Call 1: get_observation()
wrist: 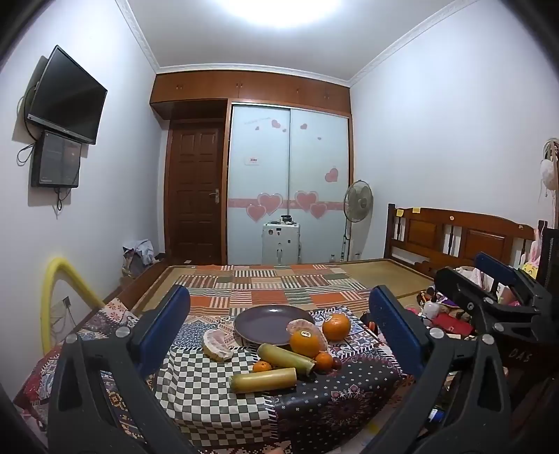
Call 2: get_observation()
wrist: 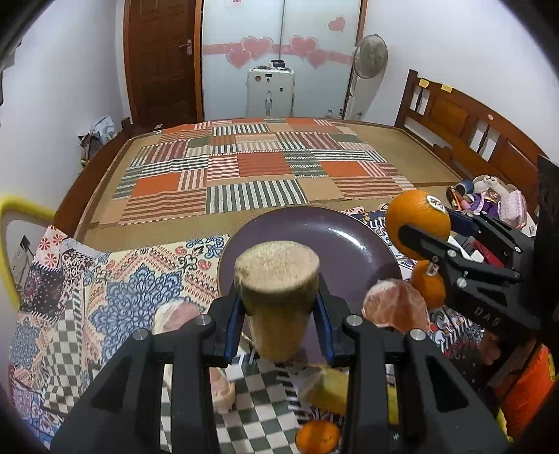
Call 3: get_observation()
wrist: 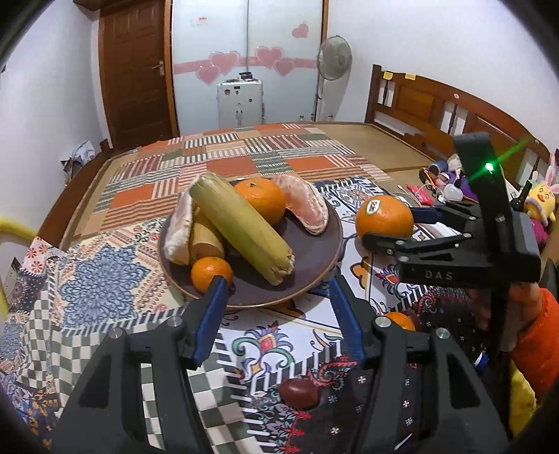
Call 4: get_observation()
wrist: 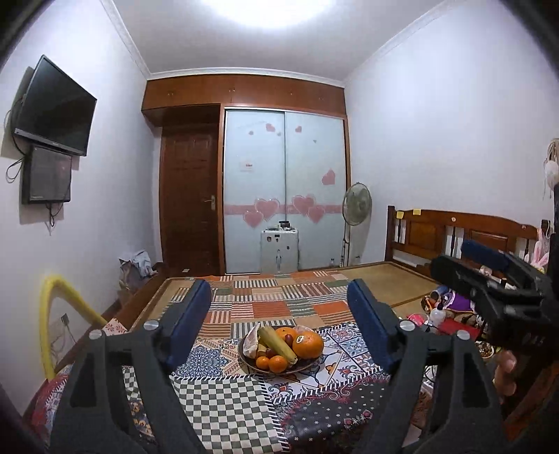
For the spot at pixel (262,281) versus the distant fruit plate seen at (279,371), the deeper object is the spot at pixel (262,281).
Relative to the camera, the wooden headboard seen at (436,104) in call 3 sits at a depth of 2.9 feet.
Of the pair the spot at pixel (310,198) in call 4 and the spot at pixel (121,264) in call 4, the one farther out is the spot at pixel (310,198) in call 4.
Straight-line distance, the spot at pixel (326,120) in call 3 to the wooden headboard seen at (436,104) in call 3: 4.3 feet.
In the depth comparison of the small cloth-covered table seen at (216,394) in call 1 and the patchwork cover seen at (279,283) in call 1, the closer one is the small cloth-covered table.
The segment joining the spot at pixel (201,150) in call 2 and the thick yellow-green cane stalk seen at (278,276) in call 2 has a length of 2.8 feet.
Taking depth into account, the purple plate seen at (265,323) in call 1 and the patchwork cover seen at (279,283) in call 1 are 2.6 feet apart.
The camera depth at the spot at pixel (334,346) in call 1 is 1.3 feet.
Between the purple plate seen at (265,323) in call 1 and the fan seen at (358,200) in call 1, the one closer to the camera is the purple plate.
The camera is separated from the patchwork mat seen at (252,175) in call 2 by 2.3 feet.
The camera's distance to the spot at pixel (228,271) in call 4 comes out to 7.7 feet.
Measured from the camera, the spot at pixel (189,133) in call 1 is 8.9 feet away.
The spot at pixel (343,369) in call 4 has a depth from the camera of 1.2 feet.
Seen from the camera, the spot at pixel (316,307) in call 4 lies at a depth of 3.4 feet.
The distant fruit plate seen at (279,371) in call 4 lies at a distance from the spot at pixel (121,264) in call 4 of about 6.5 feet.
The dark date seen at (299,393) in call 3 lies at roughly 0.4 feet from the camera.
